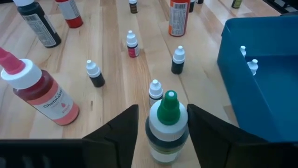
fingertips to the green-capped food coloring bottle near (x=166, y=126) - 1.4 centimetres
